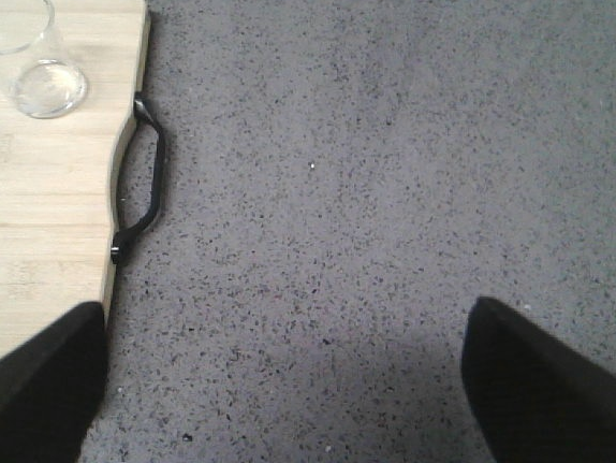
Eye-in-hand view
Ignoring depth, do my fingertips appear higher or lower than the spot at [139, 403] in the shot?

higher

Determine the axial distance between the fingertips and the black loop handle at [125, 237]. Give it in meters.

0.165

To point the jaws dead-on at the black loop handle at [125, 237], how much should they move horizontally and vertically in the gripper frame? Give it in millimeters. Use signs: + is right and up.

-92, -53

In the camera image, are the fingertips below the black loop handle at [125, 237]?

yes

